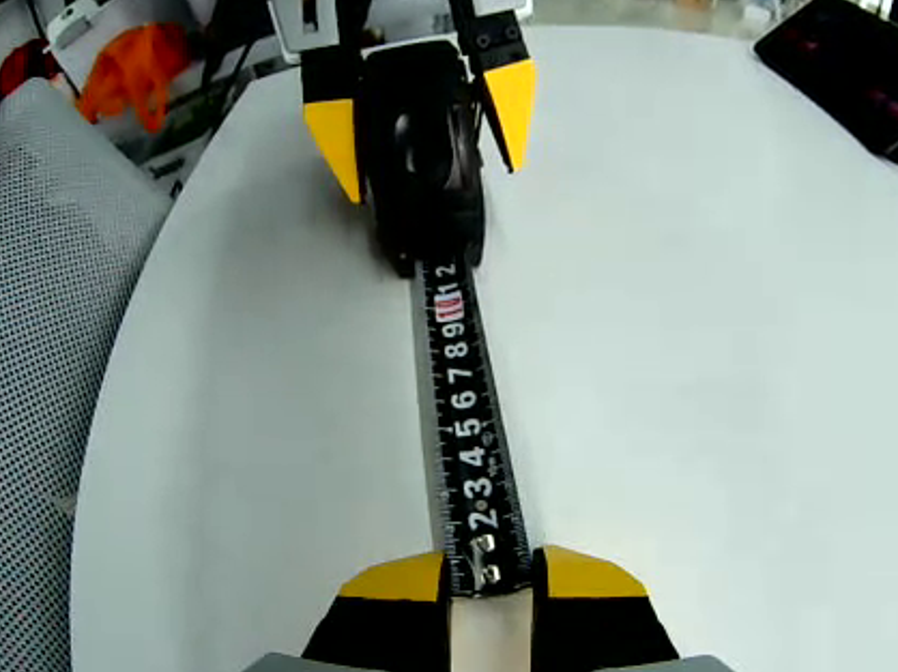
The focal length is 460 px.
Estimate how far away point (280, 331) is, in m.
0.189
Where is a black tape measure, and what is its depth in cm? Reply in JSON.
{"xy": [480, 505], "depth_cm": 12.4}
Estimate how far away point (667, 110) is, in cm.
29.5
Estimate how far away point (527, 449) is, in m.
0.152
